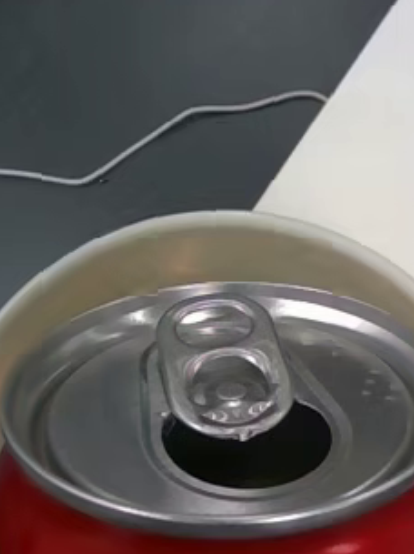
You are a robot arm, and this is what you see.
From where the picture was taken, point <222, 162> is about 1.34 metres away.
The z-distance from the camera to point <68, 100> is 1.40 metres.
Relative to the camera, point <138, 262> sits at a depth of 0.28 metres.
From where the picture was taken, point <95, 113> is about 1.39 metres away.
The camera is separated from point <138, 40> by 1.43 metres.
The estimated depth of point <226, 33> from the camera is 1.42 metres.
